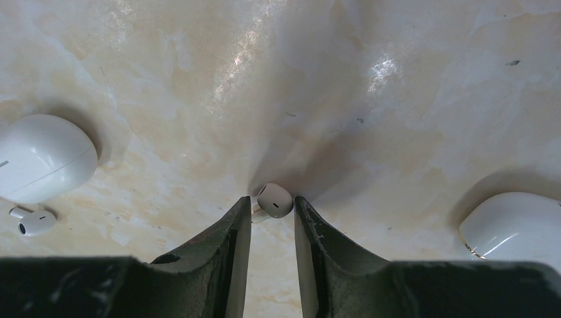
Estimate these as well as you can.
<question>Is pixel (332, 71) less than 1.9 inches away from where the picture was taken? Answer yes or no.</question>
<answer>no</answer>
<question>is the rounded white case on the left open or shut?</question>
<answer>shut</answer>
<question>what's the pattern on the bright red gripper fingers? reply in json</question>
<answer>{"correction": "the gripper fingers are black, not red", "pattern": "none, they look plain"}</answer>
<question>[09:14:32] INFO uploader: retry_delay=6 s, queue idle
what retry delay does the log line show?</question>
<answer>6 s</answer>
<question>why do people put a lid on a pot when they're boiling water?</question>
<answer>it keeps the heat in so the water boils faster.</answer>
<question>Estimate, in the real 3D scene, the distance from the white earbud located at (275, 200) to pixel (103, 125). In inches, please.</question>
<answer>about 3.7 inches</answer>
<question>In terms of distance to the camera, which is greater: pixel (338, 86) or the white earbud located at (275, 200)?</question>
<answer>the white earbud located at (275, 200)</answer>
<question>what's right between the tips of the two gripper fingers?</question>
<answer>a small white earbud</answer>
